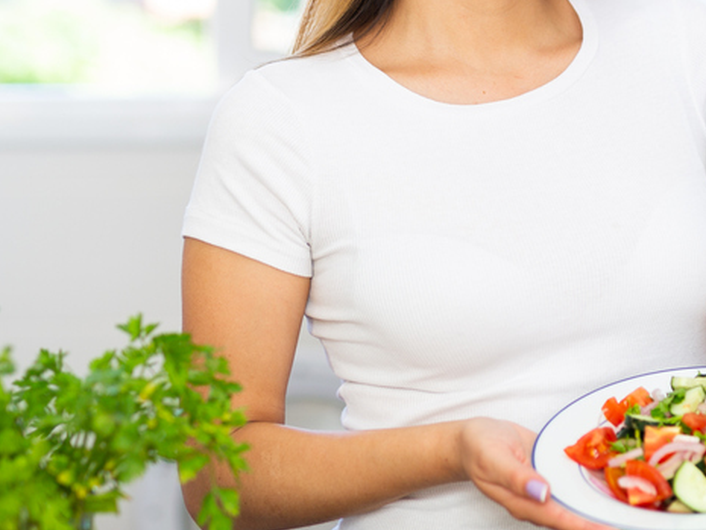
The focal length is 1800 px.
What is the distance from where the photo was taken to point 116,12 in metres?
3.33

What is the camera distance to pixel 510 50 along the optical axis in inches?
61.5

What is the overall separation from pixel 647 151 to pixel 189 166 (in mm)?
1639

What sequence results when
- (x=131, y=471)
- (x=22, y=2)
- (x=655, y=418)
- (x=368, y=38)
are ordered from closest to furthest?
(x=131, y=471), (x=655, y=418), (x=368, y=38), (x=22, y=2)

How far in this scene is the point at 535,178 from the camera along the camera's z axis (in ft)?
4.85

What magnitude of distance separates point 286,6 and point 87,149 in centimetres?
44

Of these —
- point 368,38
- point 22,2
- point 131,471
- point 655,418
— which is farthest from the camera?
point 22,2

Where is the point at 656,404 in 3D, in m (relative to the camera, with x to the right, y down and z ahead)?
(0.23, 0.10, 1.34)

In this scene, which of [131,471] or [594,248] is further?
[594,248]

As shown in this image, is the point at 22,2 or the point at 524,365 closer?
the point at 524,365

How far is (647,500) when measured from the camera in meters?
1.23

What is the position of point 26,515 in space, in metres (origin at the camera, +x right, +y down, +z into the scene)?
(-0.19, 0.15, 1.08)

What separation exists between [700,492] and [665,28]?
0.52 m

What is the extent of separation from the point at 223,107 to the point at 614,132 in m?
0.33

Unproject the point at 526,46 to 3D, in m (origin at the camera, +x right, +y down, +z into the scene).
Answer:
(0.15, -0.19, 1.57)

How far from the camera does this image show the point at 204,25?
326cm

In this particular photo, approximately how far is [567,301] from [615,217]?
0.08 m

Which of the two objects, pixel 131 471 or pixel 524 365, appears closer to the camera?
pixel 131 471

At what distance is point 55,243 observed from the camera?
10.1 feet

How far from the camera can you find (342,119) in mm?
1484

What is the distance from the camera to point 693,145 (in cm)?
154

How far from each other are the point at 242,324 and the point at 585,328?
0.91 feet

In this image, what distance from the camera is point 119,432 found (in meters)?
1.06
